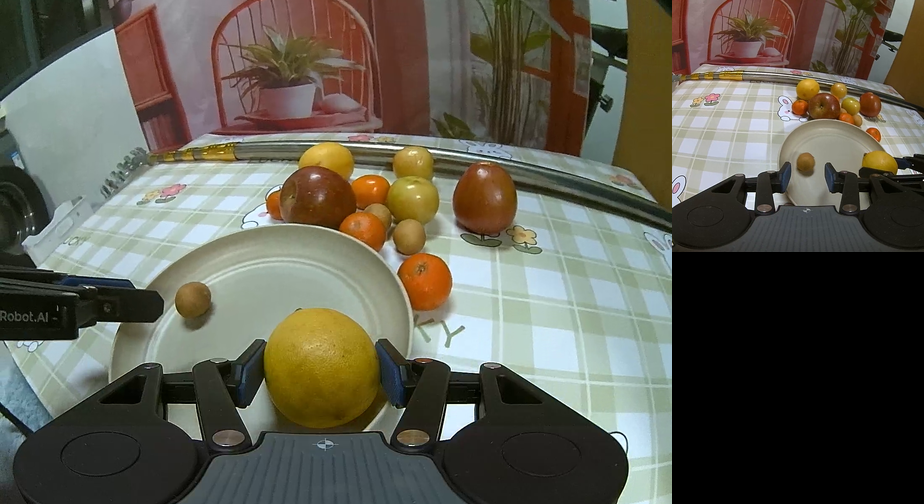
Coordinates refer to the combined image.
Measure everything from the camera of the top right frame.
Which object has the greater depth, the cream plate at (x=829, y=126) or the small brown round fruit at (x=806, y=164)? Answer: The cream plate.
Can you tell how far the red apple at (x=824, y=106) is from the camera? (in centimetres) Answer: 26.4 cm.
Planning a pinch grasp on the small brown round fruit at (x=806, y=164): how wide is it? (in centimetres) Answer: 2.5 cm.
